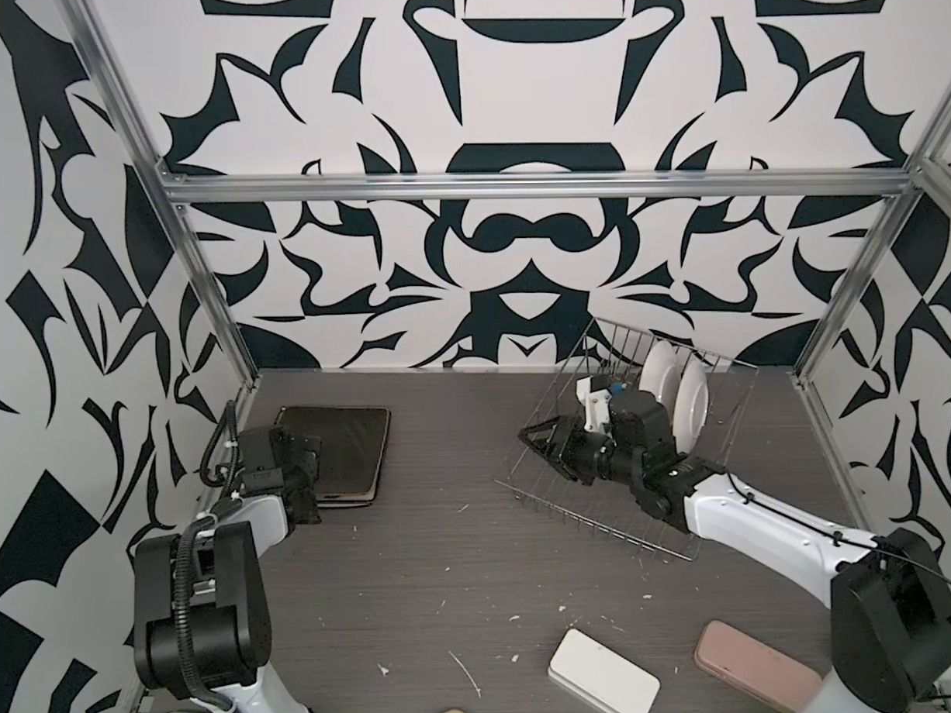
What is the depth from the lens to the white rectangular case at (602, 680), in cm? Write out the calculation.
Real span ≈ 14.2 cm
Edges: (554, 652), (650, 708)
Apparent span = √((650 - 554)² + (708 - 652)²) = 111 px
Focal length ≈ 590 px
Distance = focal length × real span / apparent span = 590 × 14.2 / 111 = 75.5 cm
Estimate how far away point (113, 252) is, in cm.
86.0
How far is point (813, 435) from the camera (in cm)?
115.8
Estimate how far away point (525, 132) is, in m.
0.92
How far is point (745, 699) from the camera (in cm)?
82.5
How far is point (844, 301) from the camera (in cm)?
112.7
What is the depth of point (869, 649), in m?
0.47
